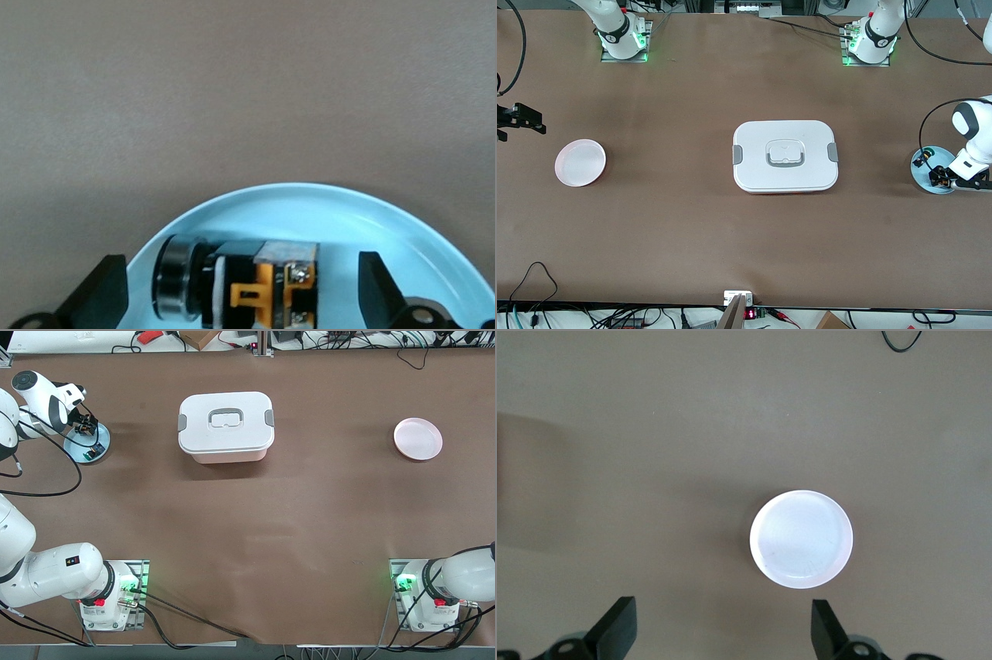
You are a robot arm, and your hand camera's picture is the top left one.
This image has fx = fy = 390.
Operator: Please report the distance between the lens and the orange switch at pixel (243, 289). Use centimeters.
Robot: Roughly 14.5 centimeters.
Operator: Based on the wrist camera, what up or down move of the end effector aligns it with the orange switch at pixel (243, 289)? Use centimeters.
Robot: Down by 0.2 centimeters.
